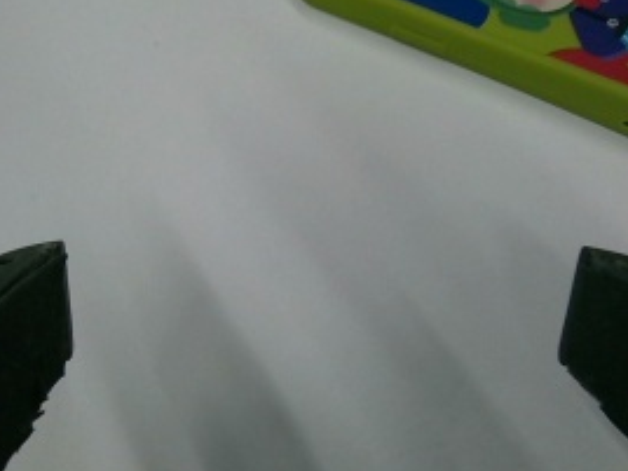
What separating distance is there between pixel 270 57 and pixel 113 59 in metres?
0.06

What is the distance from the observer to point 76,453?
12.0 cm

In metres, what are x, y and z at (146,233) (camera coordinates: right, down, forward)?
(-0.049, -0.001, 0.145)

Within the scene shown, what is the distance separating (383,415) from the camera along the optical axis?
0.404 ft

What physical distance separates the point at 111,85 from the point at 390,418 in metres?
0.14

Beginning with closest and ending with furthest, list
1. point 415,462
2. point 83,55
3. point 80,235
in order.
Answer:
point 415,462, point 80,235, point 83,55

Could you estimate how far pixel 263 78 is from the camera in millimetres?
168

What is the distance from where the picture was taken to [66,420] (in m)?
0.12

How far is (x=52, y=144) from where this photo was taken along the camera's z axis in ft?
0.52

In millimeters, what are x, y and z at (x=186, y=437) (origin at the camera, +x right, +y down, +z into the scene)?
(-31, 49, 121)

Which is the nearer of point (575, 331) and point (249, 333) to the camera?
point (575, 331)

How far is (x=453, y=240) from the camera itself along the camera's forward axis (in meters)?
0.14

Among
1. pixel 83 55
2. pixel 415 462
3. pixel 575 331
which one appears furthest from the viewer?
pixel 83 55

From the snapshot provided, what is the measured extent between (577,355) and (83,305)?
117 millimetres

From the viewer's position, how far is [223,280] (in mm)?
138

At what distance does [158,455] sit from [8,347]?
6.6cm

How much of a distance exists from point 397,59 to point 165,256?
99mm

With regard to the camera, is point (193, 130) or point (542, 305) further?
point (193, 130)

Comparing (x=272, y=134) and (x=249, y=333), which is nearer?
(x=249, y=333)

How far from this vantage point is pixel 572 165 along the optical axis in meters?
0.15

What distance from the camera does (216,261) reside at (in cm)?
14.1

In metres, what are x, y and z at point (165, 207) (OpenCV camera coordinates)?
(-0.045, -0.008, 0.149)

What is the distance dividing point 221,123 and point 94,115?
0.145 feet
